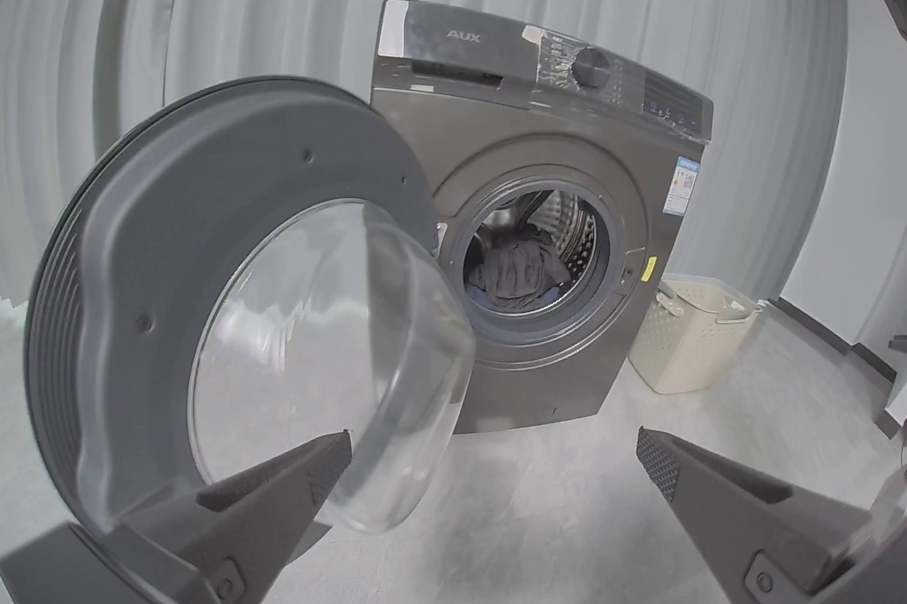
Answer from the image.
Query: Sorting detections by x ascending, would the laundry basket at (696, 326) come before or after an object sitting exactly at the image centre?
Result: after
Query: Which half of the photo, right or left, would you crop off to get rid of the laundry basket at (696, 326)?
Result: right
